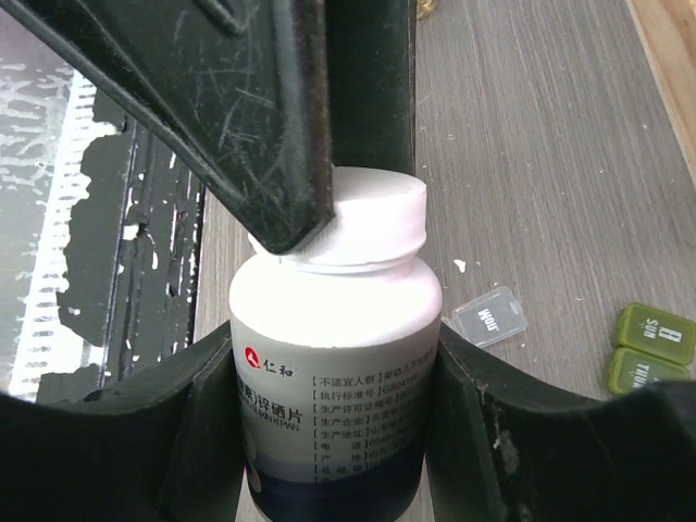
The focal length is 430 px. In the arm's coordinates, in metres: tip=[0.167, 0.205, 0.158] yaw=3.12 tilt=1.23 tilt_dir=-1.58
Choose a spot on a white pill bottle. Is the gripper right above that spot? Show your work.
White pill bottle: at (337, 318)
Where the gripper would land: (335, 317)
Error right in the image ≈ 0.004 m
Error up in the image ≈ -0.015 m
Image right, in the arm's axes = (cos(yaw), sin(yaw)) = (cos(3.12), sin(3.12)) = (-1.000, 0.022)
Image up, in the arm's axes = (-sin(yaw), cos(yaw)) = (-0.022, -1.000)
Move = error right × image right + error up × image up = 0.004 × (-1.000, 0.022) + (-0.015) × (-0.022, -1.000) = (-0.004, 0.015) m
Target = tip + move = (0.167, 0.205) + (-0.004, 0.015) = (0.163, 0.220) m
Distance to move = √((-0.004)² + 0.015²) = 0.016 m
Lined up (within 0.02 m)? 0.016 < 0.02, so yes
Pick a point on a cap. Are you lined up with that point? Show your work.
Cap: at (377, 225)
Where the gripper would land: (335, 317)
Error right in the image ≈ 0.013 m
Error up in the image ≈ 0.002 m
Image right, in the arm's axes = (cos(yaw), sin(yaw)) = (cos(3.12), sin(3.12)) = (-1.000, 0.022)
Image up, in the arm's axes = (-sin(yaw), cos(yaw)) = (-0.022, -1.000)
Move = error right × image right + error up × image up = 0.013 × (-1.000, 0.022) + 0.002 × (-0.022, -1.000) = (-0.013, -0.002) m
Target = tip + move = (0.167, 0.205) + (-0.013, -0.002) = (0.154, 0.203) m
Distance to move = √((-0.013)² + (-0.002)²) = 0.013 m
Lined up (within 0.02 m)? 0.013 < 0.02, so yes
